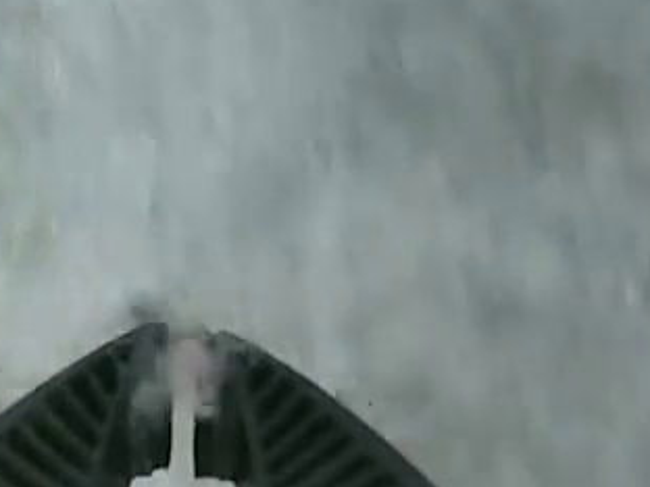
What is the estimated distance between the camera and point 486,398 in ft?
0.630

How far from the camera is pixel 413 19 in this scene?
0.556 feet

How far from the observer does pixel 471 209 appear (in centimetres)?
18.1

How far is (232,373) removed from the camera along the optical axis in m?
0.125

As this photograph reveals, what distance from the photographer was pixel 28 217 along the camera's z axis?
171mm

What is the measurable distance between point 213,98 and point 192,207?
0.068ft

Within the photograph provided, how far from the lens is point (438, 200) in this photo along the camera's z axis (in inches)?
7.07

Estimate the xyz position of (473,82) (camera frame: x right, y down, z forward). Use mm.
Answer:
(27, -29, 174)

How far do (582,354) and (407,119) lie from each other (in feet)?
0.192

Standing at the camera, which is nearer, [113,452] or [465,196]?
[113,452]

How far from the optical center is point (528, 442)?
19.6cm

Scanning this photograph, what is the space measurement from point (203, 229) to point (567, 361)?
0.076 m

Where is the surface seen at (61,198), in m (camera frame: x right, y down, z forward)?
(-0.049, -0.008, 0.171)

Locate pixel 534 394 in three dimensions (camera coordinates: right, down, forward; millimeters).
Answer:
(41, 29, 193)

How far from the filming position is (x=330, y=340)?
0.607ft

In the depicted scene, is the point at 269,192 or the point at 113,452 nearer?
the point at 113,452

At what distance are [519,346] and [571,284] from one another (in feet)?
0.051

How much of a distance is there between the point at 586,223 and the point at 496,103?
29mm

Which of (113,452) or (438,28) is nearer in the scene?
(113,452)

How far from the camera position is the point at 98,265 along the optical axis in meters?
0.175

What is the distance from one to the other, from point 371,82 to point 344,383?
59 millimetres
